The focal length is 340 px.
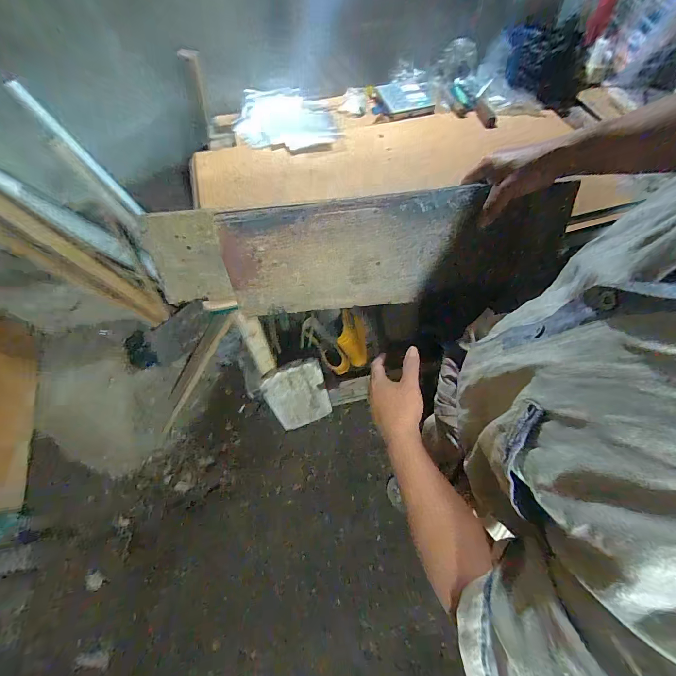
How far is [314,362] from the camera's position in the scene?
3.459 ft

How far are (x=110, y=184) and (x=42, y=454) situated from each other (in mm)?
1169

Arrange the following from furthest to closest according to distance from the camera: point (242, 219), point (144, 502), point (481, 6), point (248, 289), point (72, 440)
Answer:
point (72, 440) > point (144, 502) > point (481, 6) > point (248, 289) > point (242, 219)

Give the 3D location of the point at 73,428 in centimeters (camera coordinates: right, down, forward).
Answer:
(-122.1, 41.5, 158.3)

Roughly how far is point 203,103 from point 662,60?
51.35 inches

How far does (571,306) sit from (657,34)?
44.67 inches

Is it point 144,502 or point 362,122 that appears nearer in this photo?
point 362,122

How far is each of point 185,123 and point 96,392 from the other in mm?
1296

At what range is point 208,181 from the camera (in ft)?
2.890

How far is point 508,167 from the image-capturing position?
47.1cm

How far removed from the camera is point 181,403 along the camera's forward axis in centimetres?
158.4

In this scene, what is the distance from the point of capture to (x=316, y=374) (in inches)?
42.81

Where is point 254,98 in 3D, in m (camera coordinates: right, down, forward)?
(-0.248, -0.711, 1.021)

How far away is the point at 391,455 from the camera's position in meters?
0.445

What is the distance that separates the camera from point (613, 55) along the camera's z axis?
91.7cm

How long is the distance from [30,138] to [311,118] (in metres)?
0.821

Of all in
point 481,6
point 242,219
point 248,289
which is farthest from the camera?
point 481,6

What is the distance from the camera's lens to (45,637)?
1192 millimetres

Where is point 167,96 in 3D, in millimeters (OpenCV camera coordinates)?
(-517, -732, 1043)

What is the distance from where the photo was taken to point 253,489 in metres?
1.292

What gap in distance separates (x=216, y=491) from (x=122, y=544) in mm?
384

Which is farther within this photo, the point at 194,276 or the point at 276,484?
the point at 276,484

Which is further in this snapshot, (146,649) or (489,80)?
(146,649)
